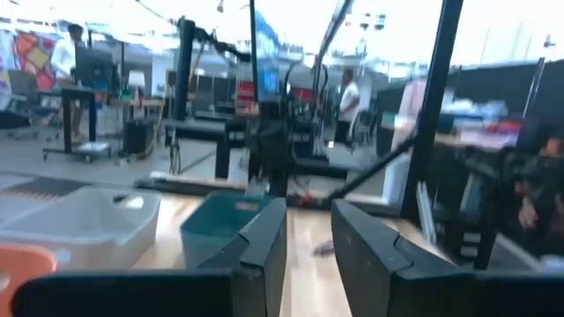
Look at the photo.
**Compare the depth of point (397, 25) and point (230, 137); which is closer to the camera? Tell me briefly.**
Looks like point (230, 137).

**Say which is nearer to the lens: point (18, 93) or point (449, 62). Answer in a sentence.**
The closer one is point (449, 62).

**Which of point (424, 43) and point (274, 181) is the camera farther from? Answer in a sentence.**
I think point (424, 43).

